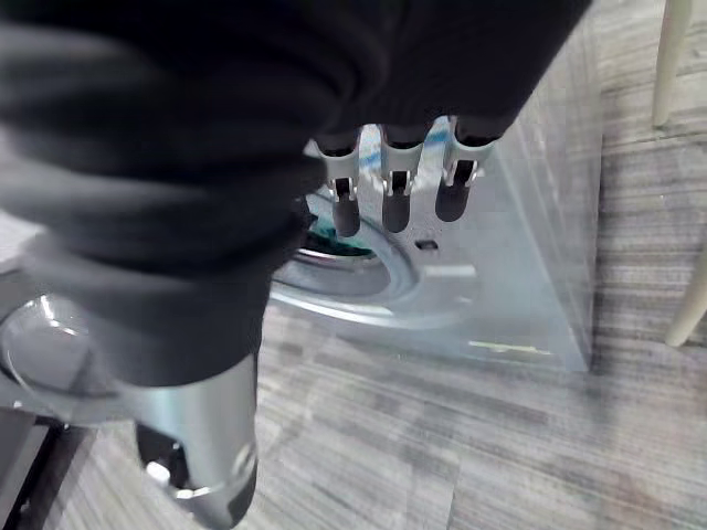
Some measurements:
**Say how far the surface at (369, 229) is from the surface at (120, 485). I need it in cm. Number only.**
123.5

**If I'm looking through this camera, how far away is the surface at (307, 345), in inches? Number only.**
33.6

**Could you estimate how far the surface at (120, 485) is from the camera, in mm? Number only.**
1062

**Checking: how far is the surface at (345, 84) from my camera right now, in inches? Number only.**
2.1

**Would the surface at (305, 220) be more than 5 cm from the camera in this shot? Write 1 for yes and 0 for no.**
1

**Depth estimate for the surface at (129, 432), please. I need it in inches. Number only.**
45.1

